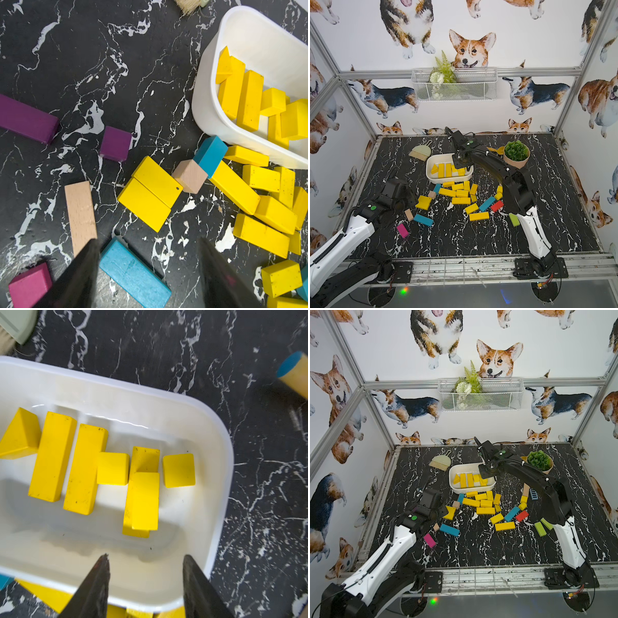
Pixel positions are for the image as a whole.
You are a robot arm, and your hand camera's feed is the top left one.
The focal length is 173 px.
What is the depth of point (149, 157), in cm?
21.0
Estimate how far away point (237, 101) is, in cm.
25.9
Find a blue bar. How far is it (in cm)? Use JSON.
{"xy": [135, 272], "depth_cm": 18.7}
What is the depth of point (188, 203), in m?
0.233
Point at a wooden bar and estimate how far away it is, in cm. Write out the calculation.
Location: (80, 216)
Edges: (69, 220), (94, 217)
Span in pixels = sqrt((94 - 69)**2 + (220 - 217)**2) = 25 px
Physical span ~ 2.5 cm
Depth = focal length * physical span / span in pixels = 173 * 2.5 / 25 = 17.3 cm
